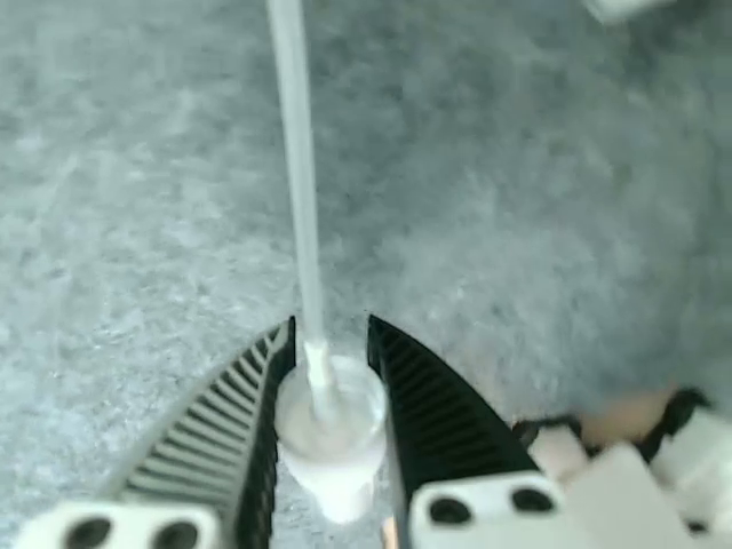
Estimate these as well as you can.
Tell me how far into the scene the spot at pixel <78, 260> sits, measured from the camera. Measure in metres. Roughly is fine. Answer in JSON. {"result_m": 0.15}
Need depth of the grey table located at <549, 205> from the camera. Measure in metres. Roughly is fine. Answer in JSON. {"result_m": 0.14}
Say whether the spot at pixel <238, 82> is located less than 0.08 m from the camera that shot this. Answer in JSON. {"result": false}
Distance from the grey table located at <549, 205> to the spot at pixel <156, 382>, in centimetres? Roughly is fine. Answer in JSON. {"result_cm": 13}
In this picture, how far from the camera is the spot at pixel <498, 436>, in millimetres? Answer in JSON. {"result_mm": 93}
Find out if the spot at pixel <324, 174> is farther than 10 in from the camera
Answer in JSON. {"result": false}
